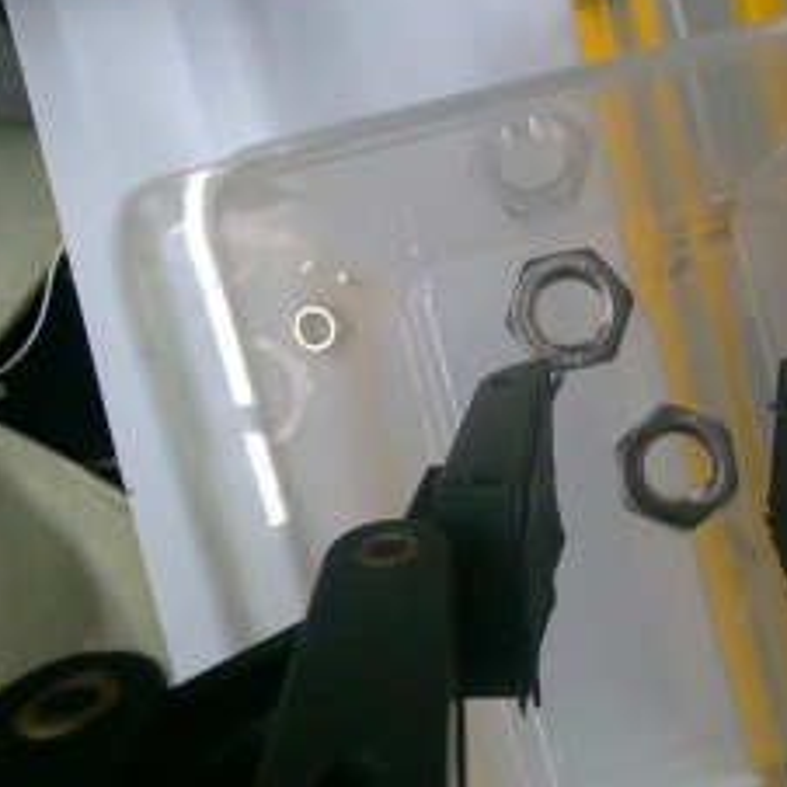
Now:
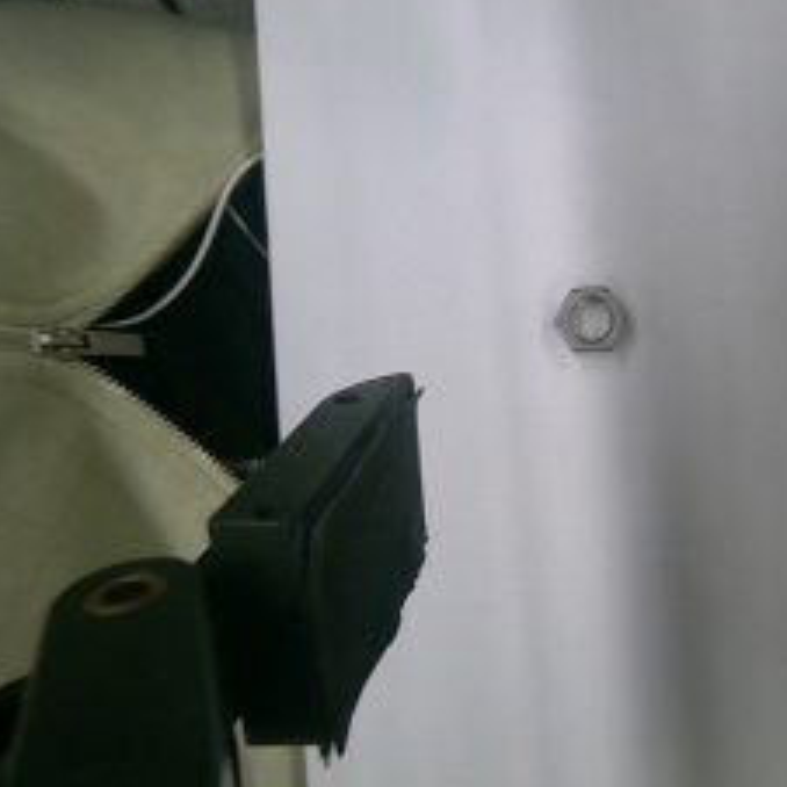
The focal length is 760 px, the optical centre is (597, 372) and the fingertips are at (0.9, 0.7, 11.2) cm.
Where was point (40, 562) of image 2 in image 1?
out of view
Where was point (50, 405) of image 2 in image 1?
out of view
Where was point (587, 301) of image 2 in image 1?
[309, 316]
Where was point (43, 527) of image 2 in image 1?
out of view
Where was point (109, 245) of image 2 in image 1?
out of view
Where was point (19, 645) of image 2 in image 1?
out of view
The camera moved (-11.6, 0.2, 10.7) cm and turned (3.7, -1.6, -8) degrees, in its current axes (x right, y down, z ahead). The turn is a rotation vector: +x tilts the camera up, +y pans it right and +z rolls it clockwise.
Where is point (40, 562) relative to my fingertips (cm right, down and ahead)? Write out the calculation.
Same point in image 1: out of view, so can't triangulate
Depth ≈ 23.0 cm
Right of the camera ≈ -17.1 cm
Down from the camera ≈ 5.8 cm
From the fingertips = (right, down, depth) − fingertips = (-17.1, 5.8, 23.0) − (0.9, 0.7, 11.2) = (-18.0, 5.1, 11.8) cm
Is that point where the fingertips would close? no
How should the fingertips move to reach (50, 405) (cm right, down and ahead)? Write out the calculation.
Same point in image 1: out of view, so can't triangulate
Depth ≈ 23.3 cm
Right of the camera ≈ -17.0 cm
Down from the camera ≈ 1.0 cm
From the fingertips = (right, down, depth) − fingertips = (-17.0, 1.0, 23.3) − (0.9, 0.7, 11.2) = (-17.9, 0.3, 12.1) cm
Is that point where the fingertips would close? no
